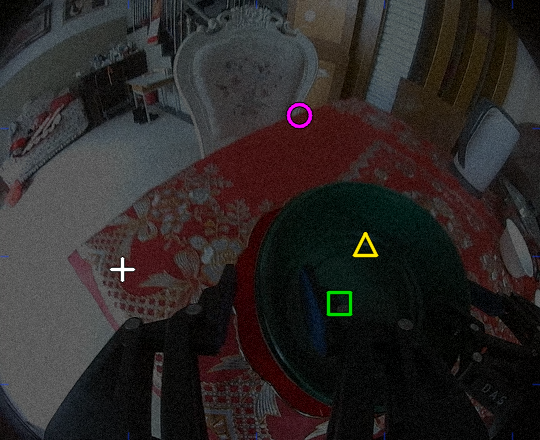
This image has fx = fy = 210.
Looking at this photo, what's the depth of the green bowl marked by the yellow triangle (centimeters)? 18.2 centimetres
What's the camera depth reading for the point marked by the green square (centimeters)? 8.4 centimetres
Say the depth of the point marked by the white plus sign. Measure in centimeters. 16.9 centimetres
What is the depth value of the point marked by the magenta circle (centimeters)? 40.3 centimetres
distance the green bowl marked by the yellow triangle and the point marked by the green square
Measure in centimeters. 11.5 centimetres
